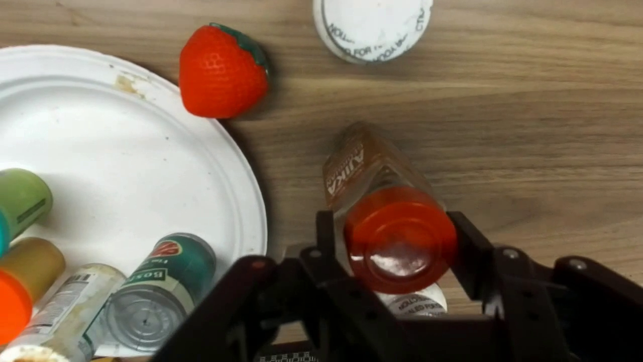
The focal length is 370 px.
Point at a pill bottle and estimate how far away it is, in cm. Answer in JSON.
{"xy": [373, 27], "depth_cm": 13.4}
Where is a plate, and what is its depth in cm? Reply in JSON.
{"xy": [116, 131], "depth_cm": 22.8}
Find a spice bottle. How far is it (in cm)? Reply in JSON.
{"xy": [389, 208], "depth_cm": 14.0}
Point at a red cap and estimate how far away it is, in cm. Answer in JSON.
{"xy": [397, 241], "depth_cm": 14.3}
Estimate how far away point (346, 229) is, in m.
0.149
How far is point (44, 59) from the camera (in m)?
0.194
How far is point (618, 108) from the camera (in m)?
0.235
